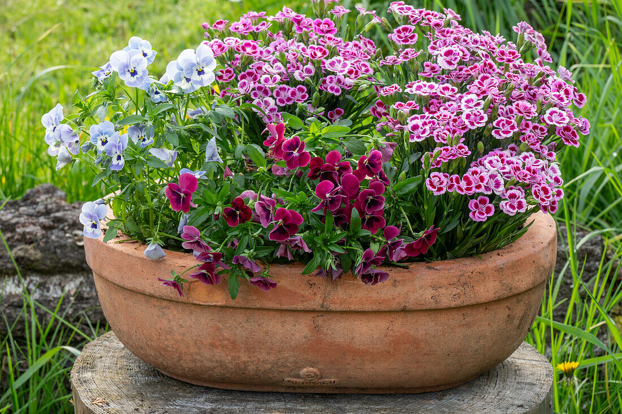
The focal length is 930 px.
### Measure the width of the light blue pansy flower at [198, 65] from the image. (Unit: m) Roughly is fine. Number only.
0.04

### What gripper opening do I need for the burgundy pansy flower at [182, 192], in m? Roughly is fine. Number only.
0.03

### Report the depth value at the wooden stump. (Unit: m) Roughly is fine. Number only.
1.01

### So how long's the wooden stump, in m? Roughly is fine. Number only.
0.52

